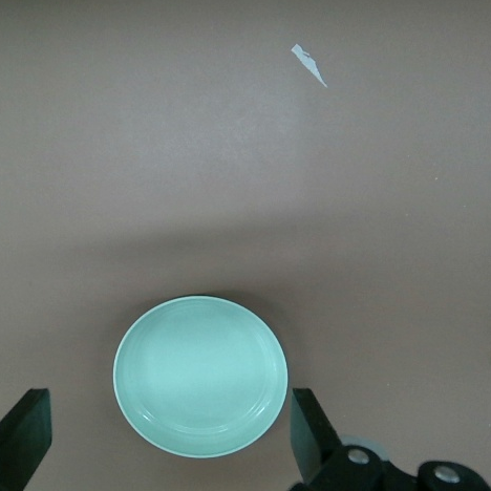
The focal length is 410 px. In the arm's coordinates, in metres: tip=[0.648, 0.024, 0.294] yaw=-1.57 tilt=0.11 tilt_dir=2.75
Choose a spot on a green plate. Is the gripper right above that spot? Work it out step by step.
Green plate: pixel (199, 375)
Going straight down, the gripper lands at: (199, 249)
Offset right in the image ≈ -0.001 m
Offset up in the image ≈ -0.148 m
Image right, in the arm's axes = (cos(yaw), sin(yaw)) = (cos(-1.57), sin(-1.57)) = (0.001, -1.000)
Image up, in the arm's axes = (-sin(yaw), cos(yaw)) = (1.000, 0.001)
Move = offset right × image right + offset up × image up = -0.001 × (0.001, -1.000) + (-0.148) × (1.000, 0.001) = (-0.148, 0.001) m
Target = tip + move = (0.648, 0.024) + (-0.148, 0.001) = (0.500, 0.025) m
Distance to move = √((-0.148)² + 0.001²) = 0.148 m
Lined up (within 0.02 m)? 0.148 ≥ 0.02, so no
